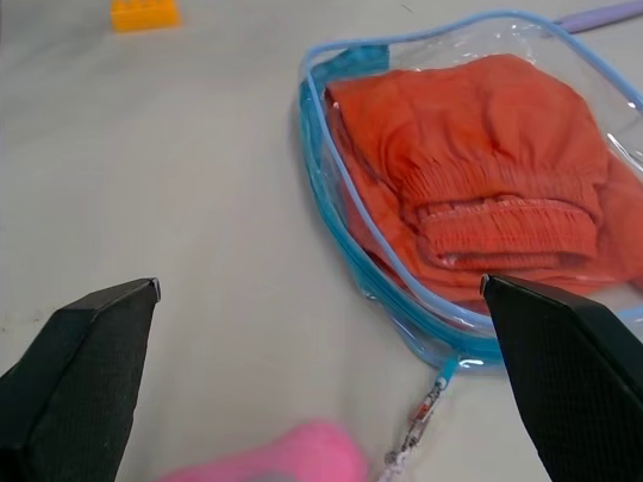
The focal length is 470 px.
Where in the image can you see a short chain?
(417, 424)

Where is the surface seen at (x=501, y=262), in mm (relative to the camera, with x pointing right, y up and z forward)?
(86, -10, 226)

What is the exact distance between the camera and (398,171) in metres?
0.264

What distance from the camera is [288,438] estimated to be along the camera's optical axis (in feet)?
0.531

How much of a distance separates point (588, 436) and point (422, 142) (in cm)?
22.3

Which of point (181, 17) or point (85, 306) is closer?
point (85, 306)

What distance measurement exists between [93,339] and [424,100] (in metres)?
0.271

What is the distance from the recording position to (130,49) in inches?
16.33

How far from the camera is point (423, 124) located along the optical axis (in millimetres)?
284

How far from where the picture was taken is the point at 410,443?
0.610 ft

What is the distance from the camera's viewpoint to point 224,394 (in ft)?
0.672

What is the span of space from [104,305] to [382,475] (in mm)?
140

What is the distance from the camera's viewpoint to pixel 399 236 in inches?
9.48

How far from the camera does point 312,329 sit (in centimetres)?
22.6

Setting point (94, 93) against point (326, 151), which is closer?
point (326, 151)

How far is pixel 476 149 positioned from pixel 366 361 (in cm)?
13.5

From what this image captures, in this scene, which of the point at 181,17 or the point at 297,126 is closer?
the point at 297,126

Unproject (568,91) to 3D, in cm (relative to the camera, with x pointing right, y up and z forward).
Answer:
(15.3, 9.3, 29.8)
